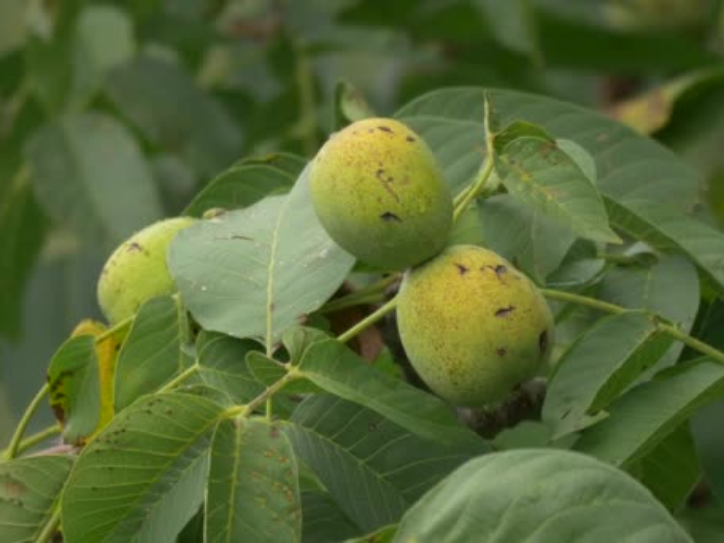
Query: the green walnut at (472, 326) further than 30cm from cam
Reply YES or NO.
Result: YES
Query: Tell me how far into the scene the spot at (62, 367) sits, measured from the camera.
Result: 73.0cm
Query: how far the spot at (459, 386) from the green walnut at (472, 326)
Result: 1.9cm
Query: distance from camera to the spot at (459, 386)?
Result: 66.6cm
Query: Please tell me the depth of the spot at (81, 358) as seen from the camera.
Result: 73.1cm
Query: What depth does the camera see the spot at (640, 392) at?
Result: 67.5cm
